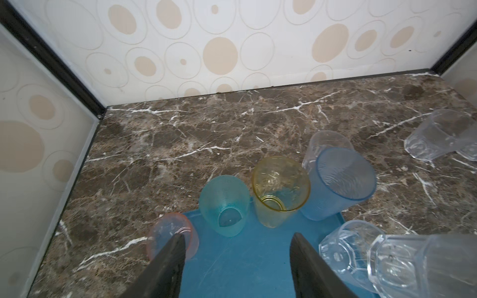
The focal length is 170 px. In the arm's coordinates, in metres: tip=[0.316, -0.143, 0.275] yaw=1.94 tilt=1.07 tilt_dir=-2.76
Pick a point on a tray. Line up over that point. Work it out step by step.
Tray: pixel (239, 266)
Going straight down, the gripper lands at: (239, 265)
Error right in the picture ≈ -0.001 m
Error up in the picture ≈ -0.002 m
Picture right, in the arm's axes = (cos(yaw), sin(yaw)) = (cos(1.94), sin(1.94)) = (-0.361, 0.933)
Picture up, in the arm's axes = (-sin(yaw), cos(yaw)) = (-0.933, -0.361)
Move = error right × picture right + error up × picture up = -0.001 × (-0.361, 0.933) + (-0.002) × (-0.933, -0.361) = (0.002, 0.000) m
New position = tip + move = (0.316, -0.143) + (0.002, 0.000) = (0.318, -0.143) m
Length of the move = √(0.002² + 0.000²) = 0.002 m
Lined up before moving (within 0.02 m)? 0.002 < 0.02, so yes
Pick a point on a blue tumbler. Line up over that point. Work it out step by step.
Blue tumbler: pixel (224, 199)
Going straight down, the gripper lands at: (239, 265)
Error right in the picture ≈ -0.027 m
Error up in the picture ≈ 0.100 m
Picture right, in the arm's axes = (cos(yaw), sin(yaw)) = (cos(1.94), sin(1.94)) = (-0.361, 0.933)
Picture up, in the arm's axes = (-sin(yaw), cos(yaw)) = (-0.933, -0.361)
Move = error right × picture right + error up × picture up = -0.027 × (-0.361, 0.933) + 0.100 × (-0.933, -0.361) = (-0.084, -0.061) m
New position = tip + move = (0.316, -0.143) + (-0.084, -0.061) = (0.232, -0.204) m
Length of the move = √((-0.084)² + (-0.061)²) = 0.104 m
Lined up before moving (within 0.02 m)? 0.104 ≥ 0.02, so no
